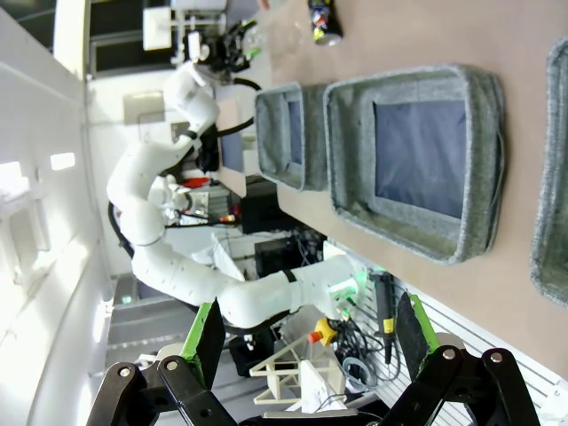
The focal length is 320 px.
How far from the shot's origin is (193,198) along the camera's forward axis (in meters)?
2.214

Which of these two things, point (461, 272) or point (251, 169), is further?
point (251, 169)

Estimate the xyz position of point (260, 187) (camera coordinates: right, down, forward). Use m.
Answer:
(-0.139, -0.197, 2.002)

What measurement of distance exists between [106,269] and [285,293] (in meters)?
5.688

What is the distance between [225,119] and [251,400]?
306.0 cm

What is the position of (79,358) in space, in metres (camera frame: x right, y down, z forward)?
(-2.317, 1.585, 2.957)

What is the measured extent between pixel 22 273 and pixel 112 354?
2.199 meters

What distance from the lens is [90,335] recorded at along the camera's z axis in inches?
142.81

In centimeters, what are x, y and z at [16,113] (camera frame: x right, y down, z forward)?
(-253.3, -101.2, 221.7)

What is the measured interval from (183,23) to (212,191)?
4218 mm

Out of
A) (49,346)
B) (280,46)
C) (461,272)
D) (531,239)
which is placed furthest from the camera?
(49,346)

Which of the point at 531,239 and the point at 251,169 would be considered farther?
the point at 251,169

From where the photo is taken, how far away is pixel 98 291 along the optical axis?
460.4 cm

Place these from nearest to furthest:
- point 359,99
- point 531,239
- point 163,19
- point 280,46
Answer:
point 531,239 → point 359,99 → point 280,46 → point 163,19

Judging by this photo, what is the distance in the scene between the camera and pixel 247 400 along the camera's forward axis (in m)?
3.379

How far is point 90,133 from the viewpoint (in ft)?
17.176

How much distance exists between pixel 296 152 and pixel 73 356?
347.6cm

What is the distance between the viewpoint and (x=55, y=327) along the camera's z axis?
8.197ft

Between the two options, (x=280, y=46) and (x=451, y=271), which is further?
(x=280, y=46)

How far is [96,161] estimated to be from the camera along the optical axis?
17.767 feet

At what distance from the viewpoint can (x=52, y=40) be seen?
4.059 m

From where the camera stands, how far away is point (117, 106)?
5.346 m

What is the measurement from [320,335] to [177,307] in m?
4.482
